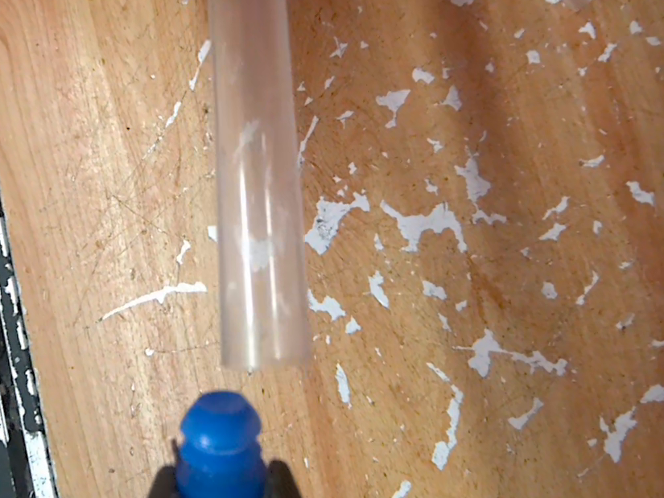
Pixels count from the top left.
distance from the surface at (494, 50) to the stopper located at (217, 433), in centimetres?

20.0 cm

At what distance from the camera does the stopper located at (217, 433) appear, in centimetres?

8.9 cm

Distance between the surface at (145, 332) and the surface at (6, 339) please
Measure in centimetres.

7.1 cm

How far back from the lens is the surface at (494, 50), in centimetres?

23.6 cm

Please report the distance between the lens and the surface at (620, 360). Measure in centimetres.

24.5 cm

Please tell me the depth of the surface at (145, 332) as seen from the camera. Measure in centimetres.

23.9 cm

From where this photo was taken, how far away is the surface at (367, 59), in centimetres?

23.5 cm

